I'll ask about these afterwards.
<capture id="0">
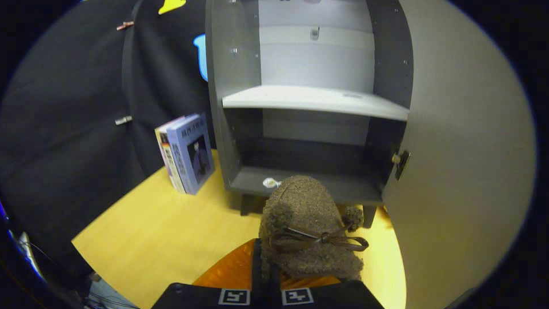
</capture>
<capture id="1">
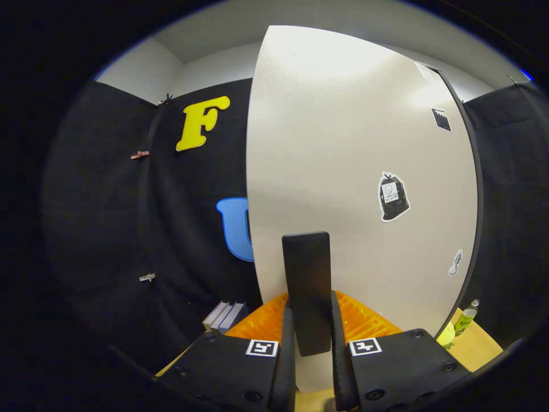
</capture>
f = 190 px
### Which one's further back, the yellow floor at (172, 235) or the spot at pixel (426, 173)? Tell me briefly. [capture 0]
The yellow floor at (172, 235), by depth.

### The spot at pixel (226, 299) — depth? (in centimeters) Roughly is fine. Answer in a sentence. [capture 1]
Its depth is about 73 centimeters.

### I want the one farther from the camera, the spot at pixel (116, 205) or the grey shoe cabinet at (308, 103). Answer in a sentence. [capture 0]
It would be the spot at pixel (116, 205).

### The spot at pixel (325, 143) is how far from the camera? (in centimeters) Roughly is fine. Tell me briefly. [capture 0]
Roughly 56 centimeters from the viewpoint.

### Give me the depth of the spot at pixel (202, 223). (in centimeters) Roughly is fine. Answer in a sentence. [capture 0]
That's 41 centimeters.

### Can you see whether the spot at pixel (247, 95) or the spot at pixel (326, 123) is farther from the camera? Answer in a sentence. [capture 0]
The spot at pixel (326, 123) is further.

